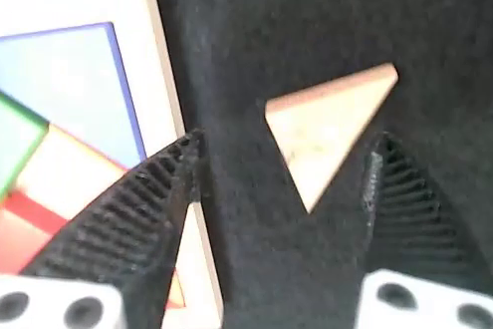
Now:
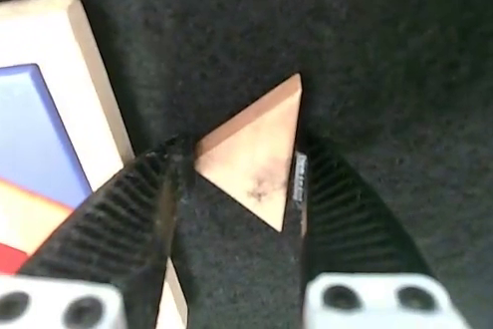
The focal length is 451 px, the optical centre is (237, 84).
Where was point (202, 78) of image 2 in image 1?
[246, 49]
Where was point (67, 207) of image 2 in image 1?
[122, 169]
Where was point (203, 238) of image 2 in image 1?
[241, 222]
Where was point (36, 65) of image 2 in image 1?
[111, 23]
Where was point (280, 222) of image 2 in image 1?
[315, 203]
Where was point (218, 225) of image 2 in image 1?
[256, 208]
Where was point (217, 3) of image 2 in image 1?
out of view
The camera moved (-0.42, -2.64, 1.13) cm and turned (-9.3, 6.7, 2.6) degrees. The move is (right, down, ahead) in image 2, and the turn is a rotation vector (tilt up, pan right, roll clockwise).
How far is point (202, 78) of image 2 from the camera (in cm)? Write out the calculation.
Same point in image 1: (246, 49)
Lens distortion: small
Without the rotation = (246, 49) rotated by (9.3, -6.7, -2.6) degrees = (189, -26)
Parallax in y = -26 - 78 = -104 px
Pixels from centre = -26 - 84 = -110 px
Depth = (focal length · move down - pixels from centre · move ahead) / parallax = (451 · (-2.64) - (-110) · 1.13) / (-104) = (-1190.64 - (-124.3)) / (-104) = -1066.34 / (-104) = 10.3 cm
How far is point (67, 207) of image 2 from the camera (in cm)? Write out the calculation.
Same point in image 1: (122, 169)
Lens distortion: small
Without the rotation = (122, 169) rotated by (9.3, -6.7, -2.6) degrees = (69, 103)
Parallax in y = 103 - 207 = -104 px
Pixels from centre = 103 - 84 = 19 px
Depth = (focal length · move down - pixels from centre · move ahead) / parallax = (451 · (-2.64) - 19 · 1.13) / (-104) = (-1190.64 - 21.47) / (-104) = -1212.11 / (-104) = 11.7 cm
